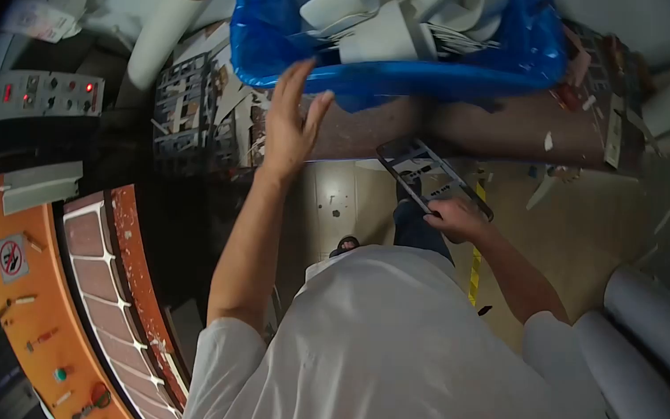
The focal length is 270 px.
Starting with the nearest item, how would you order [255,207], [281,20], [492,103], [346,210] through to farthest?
[255,207] < [281,20] < [492,103] < [346,210]

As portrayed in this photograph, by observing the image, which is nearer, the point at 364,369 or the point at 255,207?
the point at 364,369

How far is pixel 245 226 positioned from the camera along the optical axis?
0.34 meters

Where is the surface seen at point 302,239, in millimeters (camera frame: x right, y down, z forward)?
(-173, 158, 1449)

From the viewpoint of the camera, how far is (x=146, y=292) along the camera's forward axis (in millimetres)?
526

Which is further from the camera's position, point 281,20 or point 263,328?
point 281,20

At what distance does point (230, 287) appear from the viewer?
31.8 centimetres

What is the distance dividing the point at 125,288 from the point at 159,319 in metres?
0.12

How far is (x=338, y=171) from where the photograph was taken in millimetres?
1387

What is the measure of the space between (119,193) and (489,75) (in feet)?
2.71

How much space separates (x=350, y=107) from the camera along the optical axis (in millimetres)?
650

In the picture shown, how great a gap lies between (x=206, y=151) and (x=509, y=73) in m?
0.91

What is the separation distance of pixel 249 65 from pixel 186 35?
2.316 ft

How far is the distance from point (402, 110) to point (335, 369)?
744mm

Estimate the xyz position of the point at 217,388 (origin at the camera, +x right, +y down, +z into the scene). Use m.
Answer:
(-0.114, 0.161, 0.195)

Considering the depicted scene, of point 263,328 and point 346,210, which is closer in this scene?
point 263,328

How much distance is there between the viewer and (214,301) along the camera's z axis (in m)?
0.32

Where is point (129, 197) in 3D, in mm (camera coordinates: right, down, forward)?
(-469, -38, 488)

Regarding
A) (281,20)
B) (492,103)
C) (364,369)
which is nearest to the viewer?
(364,369)

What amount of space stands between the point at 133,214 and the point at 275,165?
0.42 meters

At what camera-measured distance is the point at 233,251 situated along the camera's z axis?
1.094 feet

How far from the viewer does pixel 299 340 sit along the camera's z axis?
9.49 inches

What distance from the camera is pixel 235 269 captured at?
323 mm
